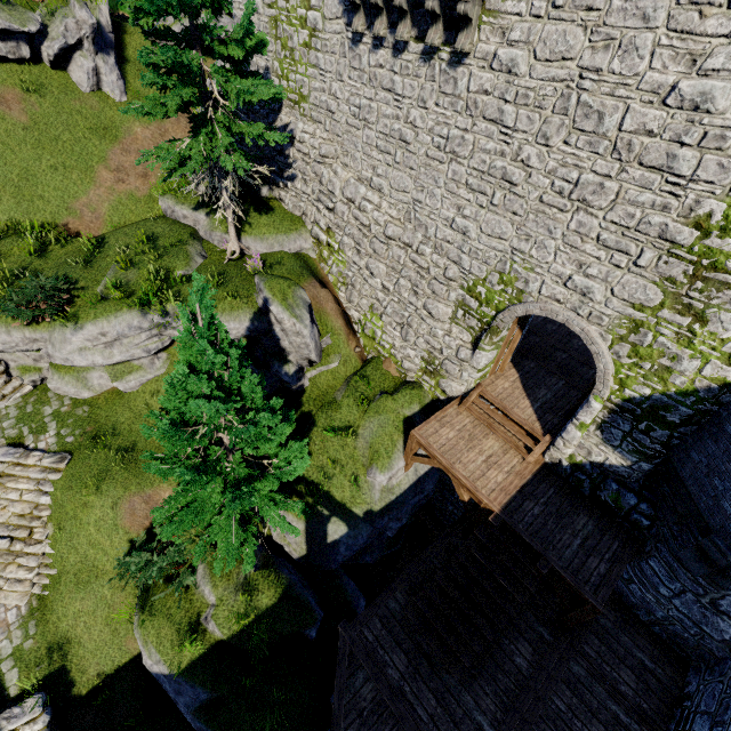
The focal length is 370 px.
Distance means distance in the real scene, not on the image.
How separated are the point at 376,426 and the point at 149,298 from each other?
846 cm

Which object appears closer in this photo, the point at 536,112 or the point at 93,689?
the point at 536,112

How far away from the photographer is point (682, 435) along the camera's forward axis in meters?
8.11

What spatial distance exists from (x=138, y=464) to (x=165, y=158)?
8995 mm

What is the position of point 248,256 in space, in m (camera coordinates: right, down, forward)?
(-4.61, -4.29, 14.39)

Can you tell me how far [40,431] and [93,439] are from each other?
1804 millimetres

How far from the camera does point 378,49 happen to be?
9.73 m

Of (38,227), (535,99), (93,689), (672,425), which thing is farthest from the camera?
(38,227)

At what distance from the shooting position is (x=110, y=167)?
15.7m

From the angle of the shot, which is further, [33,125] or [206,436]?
[33,125]

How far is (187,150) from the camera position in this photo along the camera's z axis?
1064cm

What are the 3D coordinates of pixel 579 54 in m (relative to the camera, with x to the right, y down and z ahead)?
(3.89, -5.65, 6.64)

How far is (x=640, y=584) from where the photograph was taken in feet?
31.6

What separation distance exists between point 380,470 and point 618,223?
9.01m

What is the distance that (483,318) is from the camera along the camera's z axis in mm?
10789

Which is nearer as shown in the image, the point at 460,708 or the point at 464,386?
the point at 460,708

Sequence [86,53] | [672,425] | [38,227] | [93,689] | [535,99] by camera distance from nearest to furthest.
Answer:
[535,99] < [672,425] < [93,689] < [38,227] < [86,53]

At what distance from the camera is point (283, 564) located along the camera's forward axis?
11125 millimetres

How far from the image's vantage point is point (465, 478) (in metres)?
10.3

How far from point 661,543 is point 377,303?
34.5ft

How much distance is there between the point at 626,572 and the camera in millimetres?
9977

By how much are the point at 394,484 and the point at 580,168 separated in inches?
398

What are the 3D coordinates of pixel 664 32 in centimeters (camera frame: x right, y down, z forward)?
(470, -523, 575)
